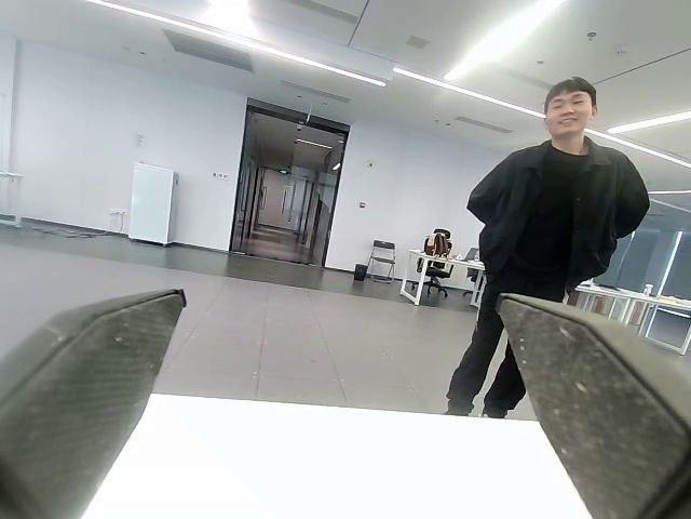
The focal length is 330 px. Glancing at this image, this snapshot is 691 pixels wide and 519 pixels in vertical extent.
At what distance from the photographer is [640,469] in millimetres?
54

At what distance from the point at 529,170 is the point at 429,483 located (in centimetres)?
123.8

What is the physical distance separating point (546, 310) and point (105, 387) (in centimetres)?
9.7

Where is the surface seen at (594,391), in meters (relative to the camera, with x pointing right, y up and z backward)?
(0.049, -0.022, -0.064)

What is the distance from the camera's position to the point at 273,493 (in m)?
0.29

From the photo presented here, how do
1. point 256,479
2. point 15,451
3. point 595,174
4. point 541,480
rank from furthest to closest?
1. point 595,174
2. point 541,480
3. point 256,479
4. point 15,451

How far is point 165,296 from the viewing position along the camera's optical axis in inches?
3.47

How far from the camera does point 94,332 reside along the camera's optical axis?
0.205 ft

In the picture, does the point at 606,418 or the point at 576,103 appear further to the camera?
the point at 576,103

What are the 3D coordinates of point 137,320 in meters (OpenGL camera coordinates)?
(-0.048, -0.010, -0.076)

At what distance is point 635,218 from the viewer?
1.19 metres

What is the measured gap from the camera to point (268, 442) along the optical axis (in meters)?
0.35

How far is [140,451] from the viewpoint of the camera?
0.31 metres

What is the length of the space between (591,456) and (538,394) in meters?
0.02

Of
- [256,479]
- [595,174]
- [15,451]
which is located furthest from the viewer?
[595,174]

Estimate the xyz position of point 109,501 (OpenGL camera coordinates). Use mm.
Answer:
(-182, -173, -252)

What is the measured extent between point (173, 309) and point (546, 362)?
9.7 centimetres

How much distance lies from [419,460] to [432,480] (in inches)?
1.16

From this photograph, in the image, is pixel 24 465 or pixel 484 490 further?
pixel 484 490

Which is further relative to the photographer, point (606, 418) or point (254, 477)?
point (254, 477)

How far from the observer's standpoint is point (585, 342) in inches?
2.61

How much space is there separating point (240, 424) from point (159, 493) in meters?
0.11

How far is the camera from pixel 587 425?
66mm
